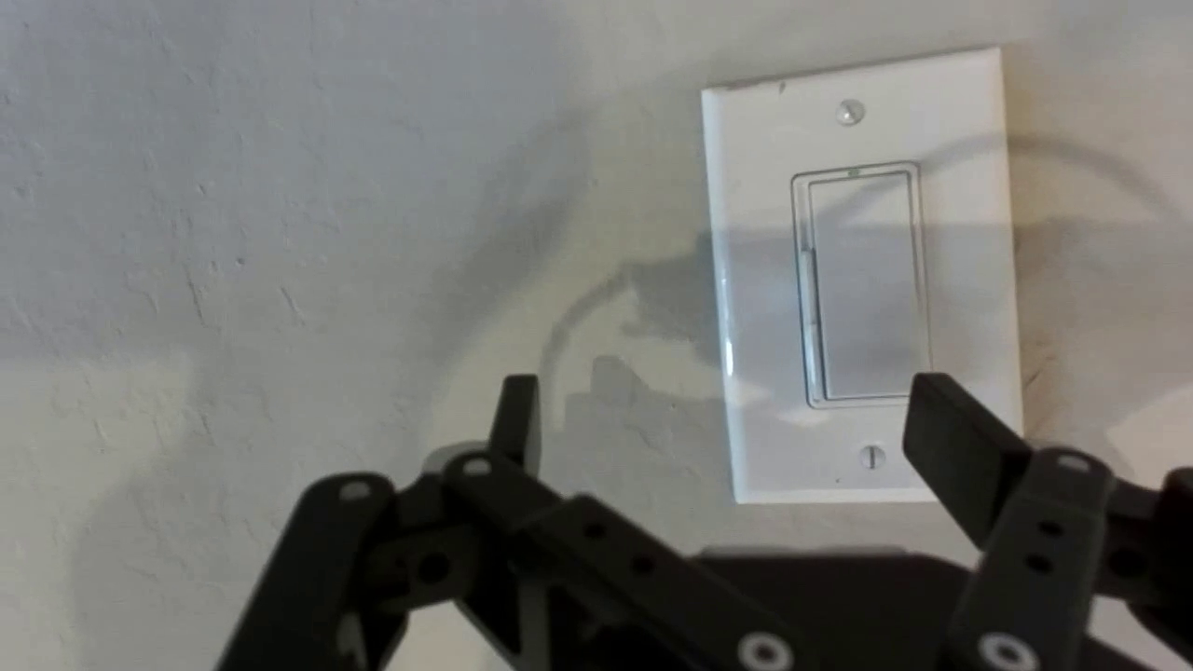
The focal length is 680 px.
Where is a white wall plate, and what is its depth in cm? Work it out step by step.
Location: (859, 197)
Opposite edges: (850, 70), (881, 500)
Span in the image = √((881 − 850)² + (500 − 70)²) = 431 px
Real span ≈ 12.1 cm
Distance = focal length × real span ÷ span in the image = 680 × 12.1 ÷ 431 = 19.1 cm
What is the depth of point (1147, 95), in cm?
18.3
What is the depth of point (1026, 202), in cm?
19.0
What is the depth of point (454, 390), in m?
0.227
